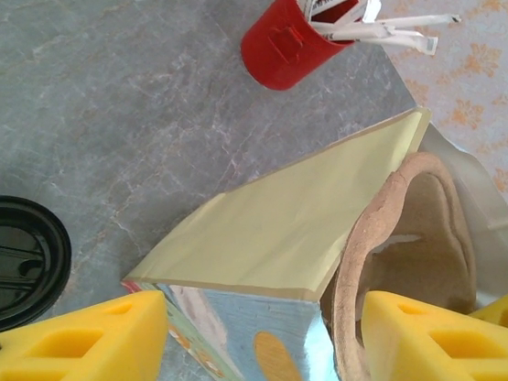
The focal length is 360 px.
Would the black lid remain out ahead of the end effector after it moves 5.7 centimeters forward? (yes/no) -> Yes
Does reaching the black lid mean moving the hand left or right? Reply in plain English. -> Relative to my fingers, the black lid is on my left.
